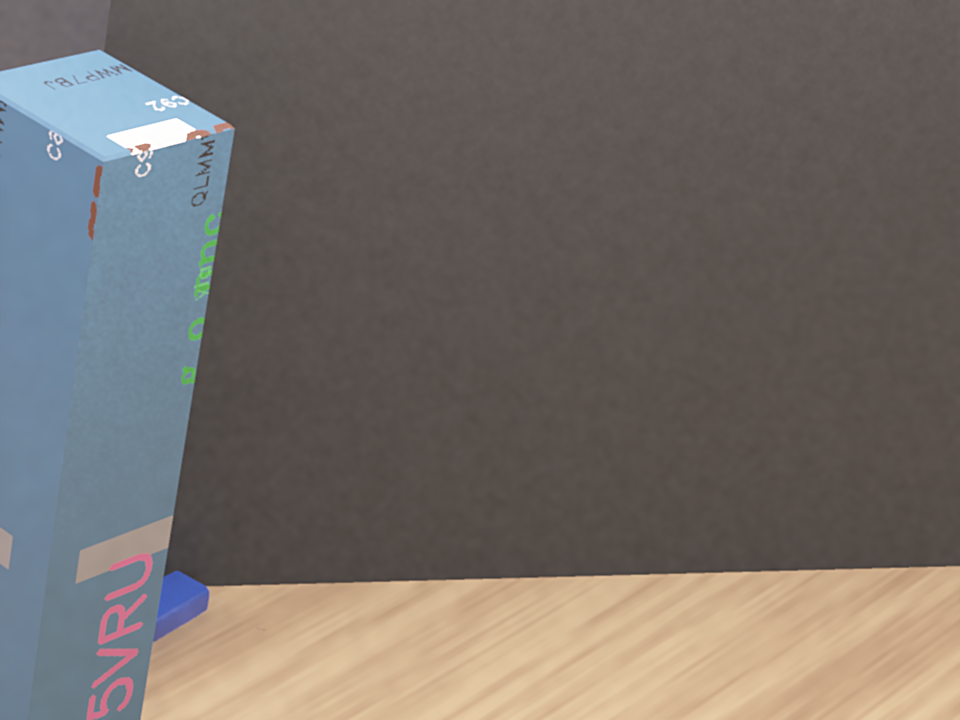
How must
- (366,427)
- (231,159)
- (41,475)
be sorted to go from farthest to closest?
(366,427)
(231,159)
(41,475)

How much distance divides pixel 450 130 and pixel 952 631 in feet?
0.742

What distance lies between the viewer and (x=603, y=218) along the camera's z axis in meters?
0.782

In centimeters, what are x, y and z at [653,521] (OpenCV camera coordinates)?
(5.0, 4.7, 84.1)

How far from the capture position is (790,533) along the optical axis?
86.0cm

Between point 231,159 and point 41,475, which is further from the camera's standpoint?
point 231,159

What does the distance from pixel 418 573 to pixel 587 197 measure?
0.403 ft

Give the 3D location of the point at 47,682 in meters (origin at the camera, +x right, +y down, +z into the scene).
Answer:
(-0.102, 0.076, 0.682)

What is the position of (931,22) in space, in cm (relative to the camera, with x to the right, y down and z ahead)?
(12.2, -9.1, 78.4)

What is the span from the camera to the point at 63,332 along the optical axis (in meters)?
0.639

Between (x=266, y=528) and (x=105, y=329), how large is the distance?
0.551 feet

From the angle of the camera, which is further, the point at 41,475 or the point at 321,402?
the point at 321,402

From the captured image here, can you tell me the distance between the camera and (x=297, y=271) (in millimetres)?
760

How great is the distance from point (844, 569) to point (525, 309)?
150mm

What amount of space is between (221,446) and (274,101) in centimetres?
10.2

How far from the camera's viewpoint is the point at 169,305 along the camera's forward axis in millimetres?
654

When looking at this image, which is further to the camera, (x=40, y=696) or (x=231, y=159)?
(x=231, y=159)

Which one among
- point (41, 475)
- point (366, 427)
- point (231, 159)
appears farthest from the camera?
point (366, 427)

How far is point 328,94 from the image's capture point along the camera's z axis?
73.7 centimetres

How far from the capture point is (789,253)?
808 millimetres

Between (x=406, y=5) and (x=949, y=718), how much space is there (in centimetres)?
25.5

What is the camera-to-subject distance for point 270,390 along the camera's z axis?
2.546 feet

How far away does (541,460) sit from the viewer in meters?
0.817
